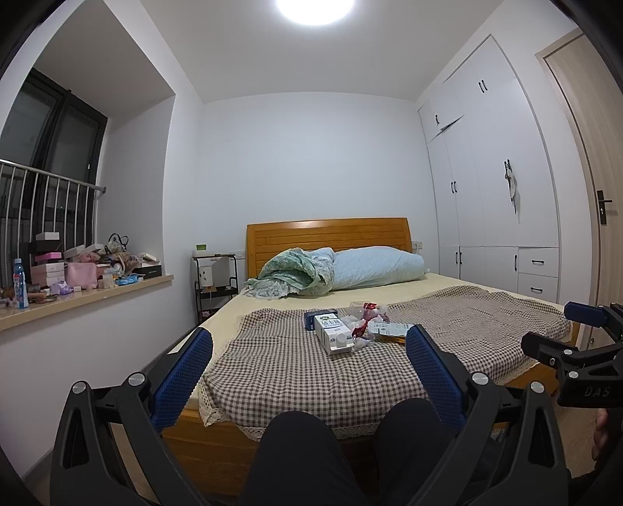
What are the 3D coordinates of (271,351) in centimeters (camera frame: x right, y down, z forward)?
(-11.8, 29.0, 72.7)

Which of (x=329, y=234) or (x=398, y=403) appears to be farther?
(x=329, y=234)

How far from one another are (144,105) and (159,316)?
2.064 metres

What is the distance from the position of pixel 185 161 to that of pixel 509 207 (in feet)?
9.880

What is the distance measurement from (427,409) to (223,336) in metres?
0.754

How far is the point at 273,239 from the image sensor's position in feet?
8.019

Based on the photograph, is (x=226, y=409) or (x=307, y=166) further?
(x=307, y=166)

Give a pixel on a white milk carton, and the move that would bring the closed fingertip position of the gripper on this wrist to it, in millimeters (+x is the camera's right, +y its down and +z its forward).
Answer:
(334,334), offset (76, 177, 542)

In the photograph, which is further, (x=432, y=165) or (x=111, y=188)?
(x=432, y=165)

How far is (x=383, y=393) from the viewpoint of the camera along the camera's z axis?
0.471 m

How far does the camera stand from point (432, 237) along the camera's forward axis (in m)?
2.633

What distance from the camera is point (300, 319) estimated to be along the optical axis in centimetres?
105.0

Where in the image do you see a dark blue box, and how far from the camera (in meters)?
[310,320], 0.898 meters

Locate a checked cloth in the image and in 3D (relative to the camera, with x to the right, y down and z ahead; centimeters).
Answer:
(280, 362), at (-7.7, 28.7, 63.5)

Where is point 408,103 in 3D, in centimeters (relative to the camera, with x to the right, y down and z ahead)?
(136.7, -215.0, 255.4)

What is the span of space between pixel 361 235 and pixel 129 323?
2.259 m

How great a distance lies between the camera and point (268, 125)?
8.072 ft

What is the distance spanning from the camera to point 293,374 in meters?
0.567

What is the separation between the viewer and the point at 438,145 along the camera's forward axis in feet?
7.565

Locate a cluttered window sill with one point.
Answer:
(90, 300)

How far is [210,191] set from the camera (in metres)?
2.432
